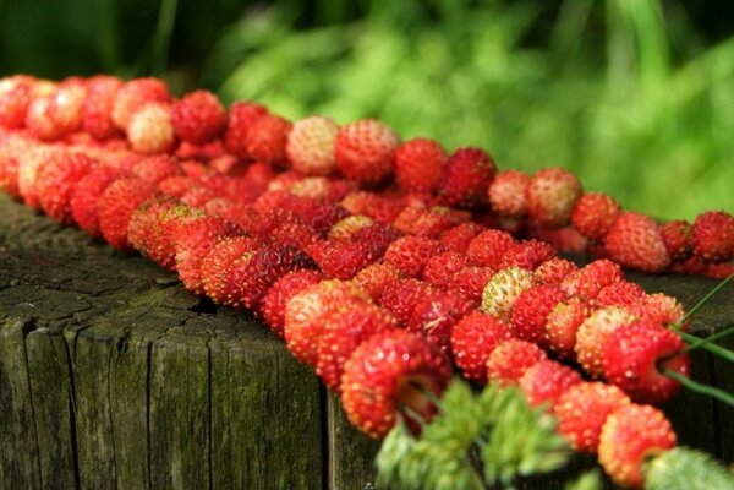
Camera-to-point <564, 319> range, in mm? 212 mm
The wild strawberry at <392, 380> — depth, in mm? 196 mm
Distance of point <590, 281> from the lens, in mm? 226 mm
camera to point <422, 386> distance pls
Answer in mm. 198 mm
